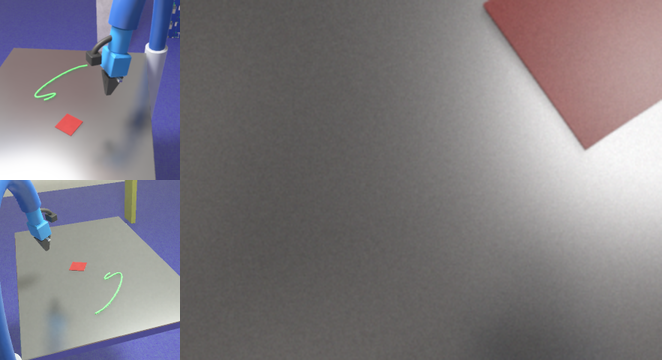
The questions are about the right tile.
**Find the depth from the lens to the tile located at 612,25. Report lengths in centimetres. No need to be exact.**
Around 22 cm

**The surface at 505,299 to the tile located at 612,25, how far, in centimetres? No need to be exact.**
Around 10 cm

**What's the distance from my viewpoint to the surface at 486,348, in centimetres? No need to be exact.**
Around 21 cm

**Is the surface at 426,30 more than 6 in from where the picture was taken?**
Yes

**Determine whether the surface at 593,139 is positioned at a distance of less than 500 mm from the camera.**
Yes

